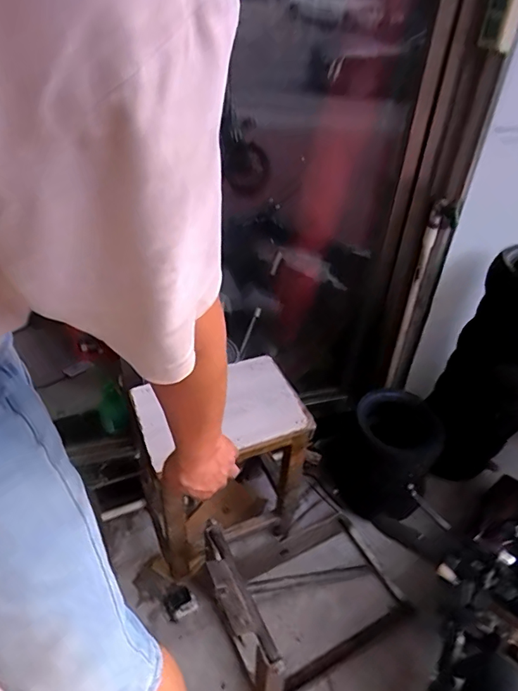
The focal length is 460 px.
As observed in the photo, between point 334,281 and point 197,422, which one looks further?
point 334,281

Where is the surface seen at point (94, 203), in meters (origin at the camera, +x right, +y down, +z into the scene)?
(-0.075, -0.065, 0.212)

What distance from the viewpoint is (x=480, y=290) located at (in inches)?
40.72

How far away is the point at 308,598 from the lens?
1058 mm

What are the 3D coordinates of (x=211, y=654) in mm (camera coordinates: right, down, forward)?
(-97, 627, 944)

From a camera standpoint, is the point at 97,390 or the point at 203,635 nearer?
the point at 203,635

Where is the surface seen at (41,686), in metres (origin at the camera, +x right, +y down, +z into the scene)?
(-0.215, 0.337, 0.460)

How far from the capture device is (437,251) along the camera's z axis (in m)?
1.06

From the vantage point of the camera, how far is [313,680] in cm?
92.2

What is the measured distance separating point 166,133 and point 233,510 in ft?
3.65

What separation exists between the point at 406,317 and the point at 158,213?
1.06m

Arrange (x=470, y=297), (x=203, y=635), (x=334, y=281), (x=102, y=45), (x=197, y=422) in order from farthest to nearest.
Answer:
1. (x=334, y=281)
2. (x=470, y=297)
3. (x=203, y=635)
4. (x=197, y=422)
5. (x=102, y=45)

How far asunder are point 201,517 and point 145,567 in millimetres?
177

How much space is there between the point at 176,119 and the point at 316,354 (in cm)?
127.3

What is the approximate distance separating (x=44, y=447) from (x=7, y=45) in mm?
388

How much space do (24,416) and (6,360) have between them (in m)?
0.06

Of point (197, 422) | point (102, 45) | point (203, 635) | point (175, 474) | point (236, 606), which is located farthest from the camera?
point (203, 635)

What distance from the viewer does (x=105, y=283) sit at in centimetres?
26.6

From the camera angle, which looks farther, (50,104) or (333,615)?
(333,615)

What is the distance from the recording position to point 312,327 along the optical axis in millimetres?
1484

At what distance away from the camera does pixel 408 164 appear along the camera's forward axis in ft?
3.35

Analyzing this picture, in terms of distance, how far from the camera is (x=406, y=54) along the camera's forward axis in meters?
0.99

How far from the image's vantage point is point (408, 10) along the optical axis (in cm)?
102.6
